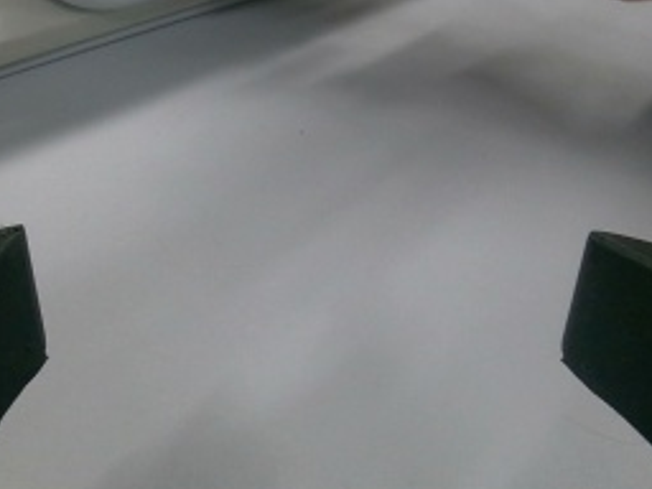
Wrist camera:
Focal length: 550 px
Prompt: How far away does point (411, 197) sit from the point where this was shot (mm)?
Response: about 210 millimeters

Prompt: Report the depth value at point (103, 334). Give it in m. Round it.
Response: about 0.15 meters

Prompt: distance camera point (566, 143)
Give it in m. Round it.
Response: about 0.25 meters

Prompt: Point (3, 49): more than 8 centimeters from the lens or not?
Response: yes

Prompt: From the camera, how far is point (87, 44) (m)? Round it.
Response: about 0.23 meters

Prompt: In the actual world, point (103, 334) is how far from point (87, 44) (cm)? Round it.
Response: about 14 centimeters

